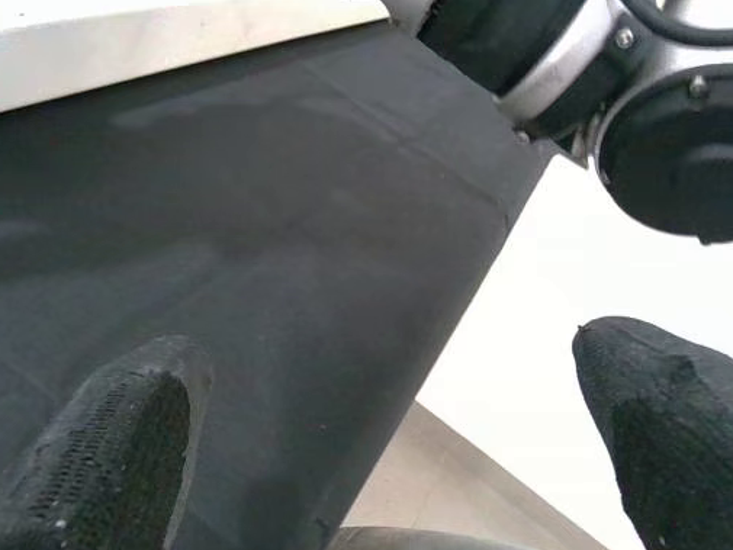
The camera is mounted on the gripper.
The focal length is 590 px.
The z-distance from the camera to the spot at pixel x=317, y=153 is 31 cm.
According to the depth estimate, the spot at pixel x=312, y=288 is 25 cm from the camera.
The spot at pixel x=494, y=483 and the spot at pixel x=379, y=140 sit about 92 cm from each other.
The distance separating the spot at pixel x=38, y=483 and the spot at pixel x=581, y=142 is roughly 20 cm.
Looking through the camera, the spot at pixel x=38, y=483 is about 6 cm away.
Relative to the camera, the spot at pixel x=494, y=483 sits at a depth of 110 cm.
